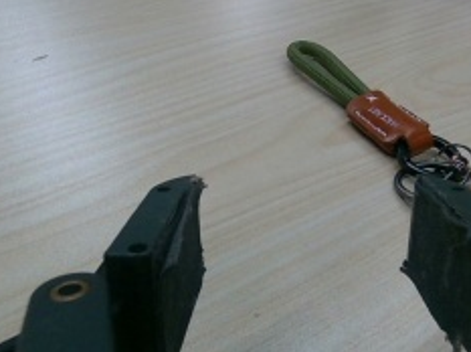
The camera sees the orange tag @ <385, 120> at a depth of 19 cm.
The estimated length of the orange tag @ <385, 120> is 4 cm.
